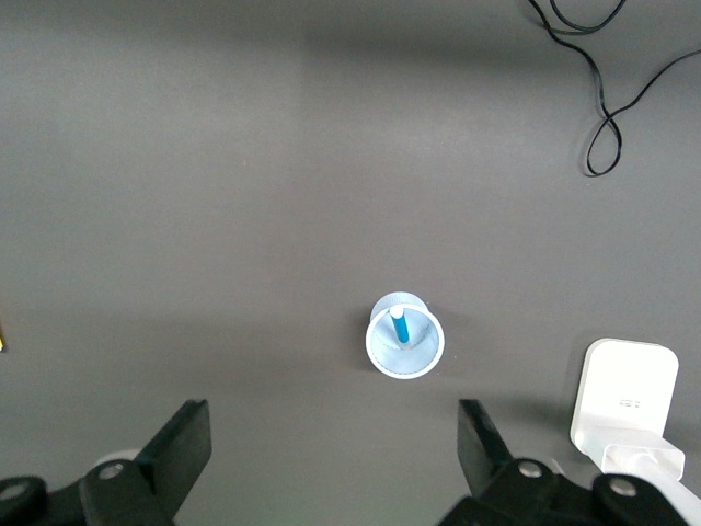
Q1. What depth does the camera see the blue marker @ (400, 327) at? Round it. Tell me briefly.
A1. I'd say 50cm.

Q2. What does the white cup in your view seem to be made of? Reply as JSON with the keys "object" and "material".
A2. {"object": "white cup", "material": "plastic"}

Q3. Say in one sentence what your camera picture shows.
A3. It shows a white cup holding a blue and white stick-like object on a grey surface, with a black cable, a white device and the dark gripper jaws around it.

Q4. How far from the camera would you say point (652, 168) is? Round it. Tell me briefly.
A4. Looks like 54cm.

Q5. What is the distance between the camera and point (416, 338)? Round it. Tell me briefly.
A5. I'd say 58cm.

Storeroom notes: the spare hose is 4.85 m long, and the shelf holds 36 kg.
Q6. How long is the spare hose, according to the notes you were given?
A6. The spare hose is 4.85 m long.

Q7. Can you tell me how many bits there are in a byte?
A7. Eight bits

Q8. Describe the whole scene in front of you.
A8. A plain grey surface holds a white cup with a short blue and white stick-like object in it. A white device with a rounded rectangular panel stands at the lower right, and a thin black cable loops across the upper right. The two dark jaws of the gripper reach in from the bottom edge.

